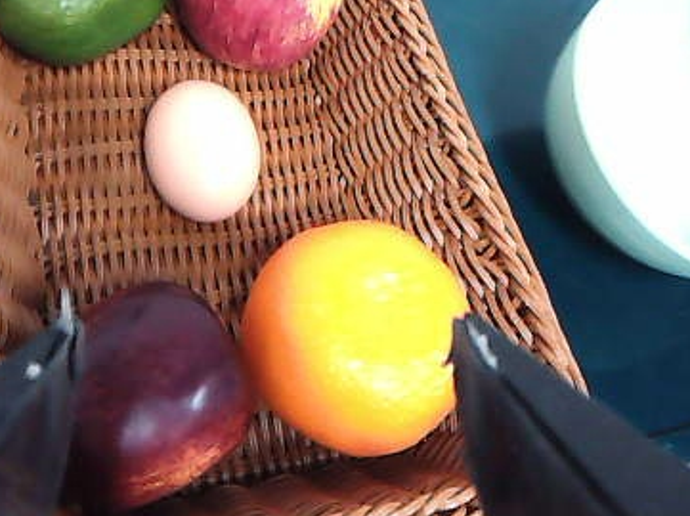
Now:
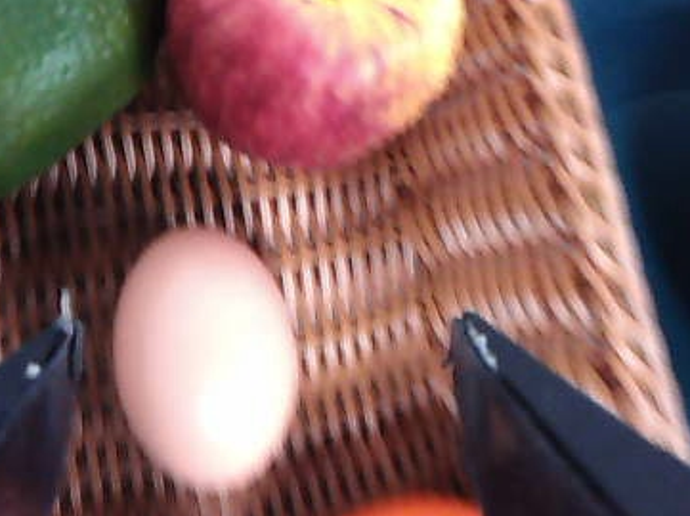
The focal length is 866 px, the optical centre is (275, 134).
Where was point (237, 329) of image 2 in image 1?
[224, 121]
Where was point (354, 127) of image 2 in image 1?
[292, 4]
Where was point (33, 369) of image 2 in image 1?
on the gripper
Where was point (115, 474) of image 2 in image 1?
[135, 251]
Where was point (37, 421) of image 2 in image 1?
on the gripper
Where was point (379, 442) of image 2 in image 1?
hidden
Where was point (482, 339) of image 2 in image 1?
on the gripper
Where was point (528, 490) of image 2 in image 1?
on the gripper
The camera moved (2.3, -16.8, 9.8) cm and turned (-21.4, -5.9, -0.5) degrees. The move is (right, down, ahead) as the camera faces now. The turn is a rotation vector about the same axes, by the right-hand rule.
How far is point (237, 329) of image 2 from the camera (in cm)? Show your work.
Match in image 1: (224, 121)
Lens distortion: small
With the camera's turn undone = (224, 121) rotated by (21.4, 5.9, 0.5) degrees = (315, -221)
Disparity in y = -221 - 329 = -550 px
Pixels from centre = -221 - 134 = -355 px
Depth = (focal length * move down - pixels from centre * move ahead) / disparity = (866 * (-16.8) - (-355) * 9.8) / (-550) = (-14548.8 - (-3479)) / (-550) = -11069.8 / (-550) = 20.1 cm
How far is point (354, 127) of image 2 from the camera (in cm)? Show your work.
Match in image 1: (292, 4)
Lens distortion: small
With the camera's turn undone = (292, 4) rotated by (21.4, 5.9, 0.5) degrees = (395, -367)
Disparity in y = -367 - 127 = -494 px
Pixels from centre = -367 - 134 = -501 px
Depth = (focal length * move down - pixels from centre * move ahead) / disparity = (866 * (-16.8) - (-501) * 9.8) / (-494) = (-14548.8 - (-4909.8)) / (-494) = -9639 / (-494) = 19.5 cm
